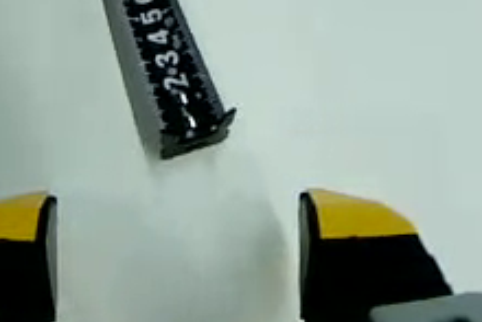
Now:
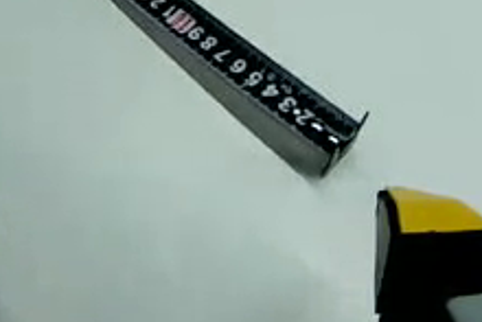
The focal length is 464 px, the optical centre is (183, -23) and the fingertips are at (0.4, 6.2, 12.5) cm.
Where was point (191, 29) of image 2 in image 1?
out of view
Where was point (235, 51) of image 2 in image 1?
out of view
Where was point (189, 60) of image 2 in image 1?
out of view
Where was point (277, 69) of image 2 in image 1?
[178, 14]
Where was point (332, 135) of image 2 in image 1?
[192, 117]
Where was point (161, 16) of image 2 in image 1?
out of view
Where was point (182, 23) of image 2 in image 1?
out of view
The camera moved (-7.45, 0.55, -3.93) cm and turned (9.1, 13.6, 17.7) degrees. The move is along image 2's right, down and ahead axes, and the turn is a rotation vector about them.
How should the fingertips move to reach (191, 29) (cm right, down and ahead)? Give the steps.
In image 1: out of view, so can't triangulate
Depth ≈ 22.8 cm
Right of the camera = (x - centre x) × depth / focal length = (191 - 183) × 22.8 / 464 = 0.4 cm
Down from the camera = (y - centre y) × depth / focal length = (29 - (-23)) × 22.8 / 464 = 2.6 cm
From the fingertips = (right, down, depth) - fingertips = (0.4, 2.6, 22.8) - (0.4, 6.2, 12.5) = (0.0, -3.6, 10.3) cm
Would closing now pinch that exact spot? no
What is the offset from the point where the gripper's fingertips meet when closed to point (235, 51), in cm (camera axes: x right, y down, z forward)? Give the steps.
In image 1: out of view, so can't triangulate
Depth ≈ 21.4 cm
Right of the camera = (x - centre x) × depth / focal length = (235 - 183) × 21.4 / 464 = 2.4 cm
Down from the camera = (y - centre y) × depth / focal length = (51 - (-23)) × 21.4 / 464 = 3.4 cm
From the fingertips = (right, down, depth) - fingertips = (2.4, 3.4, 21.4) - (0.4, 6.2, 12.5) = (2.0, -2.8, 8.9) cm
Would closing now pinch that exact spot? no
